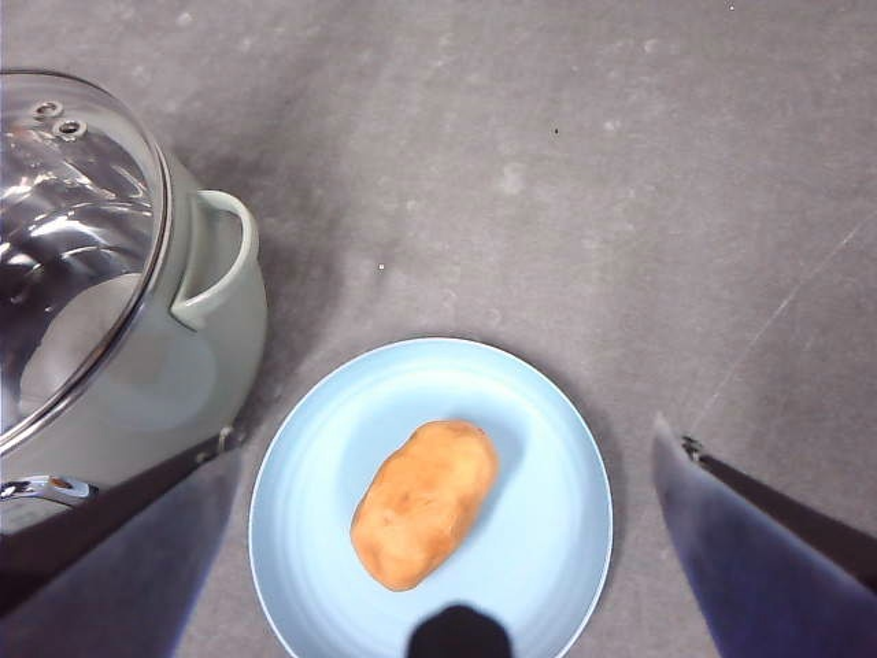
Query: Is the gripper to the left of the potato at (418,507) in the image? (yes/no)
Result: no
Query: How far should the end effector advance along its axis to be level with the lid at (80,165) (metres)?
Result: Approx. 0.265 metres.
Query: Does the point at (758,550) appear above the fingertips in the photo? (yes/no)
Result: No.
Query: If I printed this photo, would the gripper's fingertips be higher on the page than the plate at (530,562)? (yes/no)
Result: Yes.
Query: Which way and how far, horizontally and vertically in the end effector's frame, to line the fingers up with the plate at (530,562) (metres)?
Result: The gripper should go 0.045 metres right and 0.172 metres down.
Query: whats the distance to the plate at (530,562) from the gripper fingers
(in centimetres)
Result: Distance is 23.6 centimetres.
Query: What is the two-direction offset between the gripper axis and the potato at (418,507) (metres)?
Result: Shift 0.015 metres left and 0.123 metres down.
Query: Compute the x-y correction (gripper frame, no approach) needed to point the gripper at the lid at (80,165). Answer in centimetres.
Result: The in-plane displacement from the gripper axis to the lid at (80,165) amounts to 21.9 centimetres left and 2.9 centimetres up.
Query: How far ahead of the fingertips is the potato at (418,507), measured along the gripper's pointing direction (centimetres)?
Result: Estimated 14.0 centimetres.
